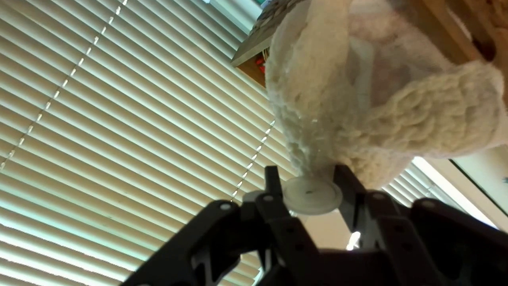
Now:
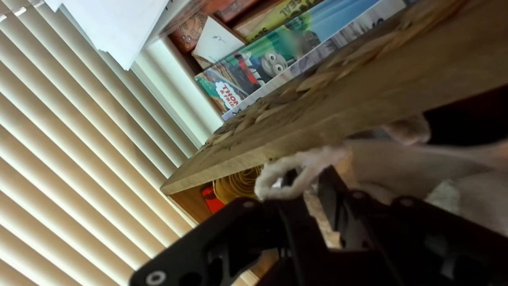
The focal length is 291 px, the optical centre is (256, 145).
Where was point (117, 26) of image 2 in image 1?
out of view
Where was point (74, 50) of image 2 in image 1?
out of view
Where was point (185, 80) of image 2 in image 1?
out of view
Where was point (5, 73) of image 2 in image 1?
[143, 21]
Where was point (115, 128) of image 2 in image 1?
[207, 42]
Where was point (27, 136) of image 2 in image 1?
[165, 57]
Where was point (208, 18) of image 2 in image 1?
out of view
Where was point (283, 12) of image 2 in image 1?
out of view
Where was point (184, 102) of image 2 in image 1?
[245, 12]
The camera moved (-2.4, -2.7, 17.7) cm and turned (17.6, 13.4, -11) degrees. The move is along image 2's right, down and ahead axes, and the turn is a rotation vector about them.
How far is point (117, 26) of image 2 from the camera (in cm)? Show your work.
In image 1: out of view, so can't triangulate
Depth ≈ 25.0 cm
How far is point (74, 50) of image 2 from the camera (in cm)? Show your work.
In image 1: out of view, so can't triangulate
Depth ≈ 30.4 cm
